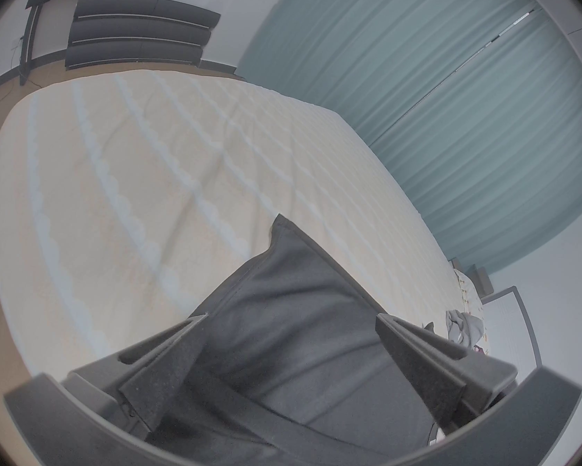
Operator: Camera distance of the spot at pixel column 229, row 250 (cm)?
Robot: 17.9 centimeters
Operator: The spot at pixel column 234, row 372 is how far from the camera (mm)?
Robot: 119 millimeters
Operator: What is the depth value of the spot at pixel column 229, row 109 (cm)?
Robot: 31.1 centimeters
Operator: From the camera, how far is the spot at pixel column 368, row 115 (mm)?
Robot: 1196 millimeters
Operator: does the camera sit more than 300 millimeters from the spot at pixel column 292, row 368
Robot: no
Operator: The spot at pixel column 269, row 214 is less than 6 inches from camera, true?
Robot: no
